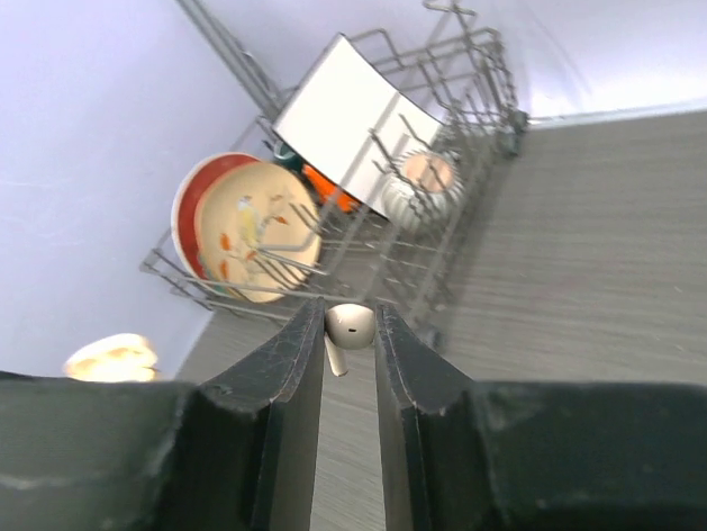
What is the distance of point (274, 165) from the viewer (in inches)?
25.33

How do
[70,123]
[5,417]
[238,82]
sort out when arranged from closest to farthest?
[5,417], [70,123], [238,82]

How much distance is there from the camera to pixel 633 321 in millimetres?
430

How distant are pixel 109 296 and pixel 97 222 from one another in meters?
0.121

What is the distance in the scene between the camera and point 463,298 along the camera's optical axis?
0.548m

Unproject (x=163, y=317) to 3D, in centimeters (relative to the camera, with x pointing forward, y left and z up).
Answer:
(78.1, 33.7, -9.3)

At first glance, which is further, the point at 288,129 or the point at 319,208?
the point at 319,208

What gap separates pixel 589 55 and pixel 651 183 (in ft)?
0.636

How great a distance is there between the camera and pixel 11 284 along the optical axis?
2.043 feet

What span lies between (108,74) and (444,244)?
59.9cm

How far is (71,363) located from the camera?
23.8cm

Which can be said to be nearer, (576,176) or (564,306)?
(564,306)

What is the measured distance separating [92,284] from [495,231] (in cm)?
61.9

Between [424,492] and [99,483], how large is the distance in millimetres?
47

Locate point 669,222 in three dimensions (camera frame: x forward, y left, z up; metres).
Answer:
(0.471, -0.344, 0.047)

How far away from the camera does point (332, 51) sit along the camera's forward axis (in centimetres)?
63.9

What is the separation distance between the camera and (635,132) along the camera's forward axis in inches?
22.13

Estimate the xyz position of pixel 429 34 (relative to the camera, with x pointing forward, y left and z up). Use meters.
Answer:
(0.650, -0.114, 0.344)

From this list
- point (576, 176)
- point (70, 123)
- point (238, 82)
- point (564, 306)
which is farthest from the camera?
point (238, 82)

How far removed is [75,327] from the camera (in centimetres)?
68.4

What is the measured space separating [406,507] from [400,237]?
1.951 ft

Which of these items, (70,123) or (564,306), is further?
(70,123)

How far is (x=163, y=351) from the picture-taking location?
2.551 feet
